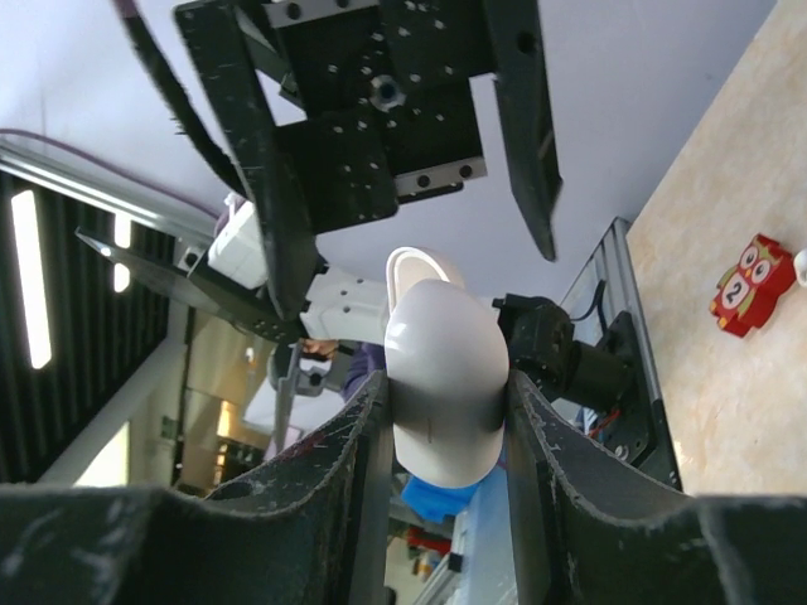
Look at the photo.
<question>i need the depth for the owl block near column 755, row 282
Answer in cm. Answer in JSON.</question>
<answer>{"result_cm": 39}</answer>
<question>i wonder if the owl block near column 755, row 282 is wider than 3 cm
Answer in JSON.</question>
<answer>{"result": true}</answer>
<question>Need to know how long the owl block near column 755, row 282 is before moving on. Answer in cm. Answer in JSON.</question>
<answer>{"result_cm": 7}</answer>
